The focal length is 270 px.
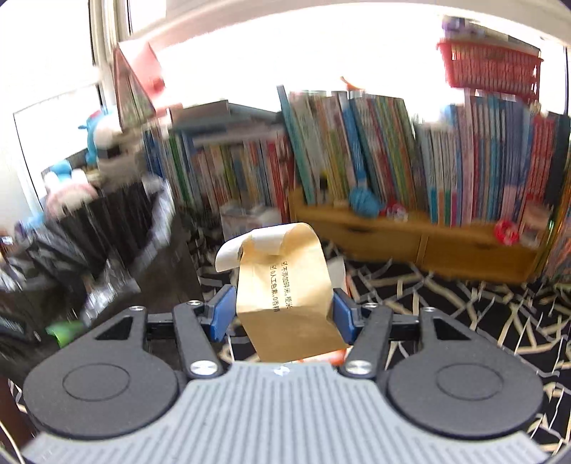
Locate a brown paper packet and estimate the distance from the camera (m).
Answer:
(286, 286), 0.123 m

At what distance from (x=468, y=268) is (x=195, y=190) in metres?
0.59

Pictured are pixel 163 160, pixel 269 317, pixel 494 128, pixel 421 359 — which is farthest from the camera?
pixel 163 160

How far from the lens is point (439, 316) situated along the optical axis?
3.00 inches

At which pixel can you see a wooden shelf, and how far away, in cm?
[410,243], 42.4 cm

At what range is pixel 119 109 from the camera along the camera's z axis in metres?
0.58

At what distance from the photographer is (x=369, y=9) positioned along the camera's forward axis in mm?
382

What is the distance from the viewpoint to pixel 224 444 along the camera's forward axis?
0.03 metres

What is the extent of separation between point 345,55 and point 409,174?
10.97 inches

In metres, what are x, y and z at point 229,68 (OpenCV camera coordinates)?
(-0.136, -0.406, 0.574)

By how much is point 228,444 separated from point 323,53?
608mm

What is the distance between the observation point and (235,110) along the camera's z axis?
46.1cm

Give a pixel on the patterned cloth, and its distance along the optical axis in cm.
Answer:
(464, 314), 32.3 cm

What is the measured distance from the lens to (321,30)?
44.6 centimetres

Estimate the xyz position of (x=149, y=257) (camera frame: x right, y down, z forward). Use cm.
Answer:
(-8.2, 1.7, 14.8)

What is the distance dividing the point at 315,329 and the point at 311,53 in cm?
56.5

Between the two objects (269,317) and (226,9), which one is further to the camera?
(226,9)

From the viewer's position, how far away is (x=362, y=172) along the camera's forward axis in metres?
0.46

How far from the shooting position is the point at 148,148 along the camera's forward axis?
534mm
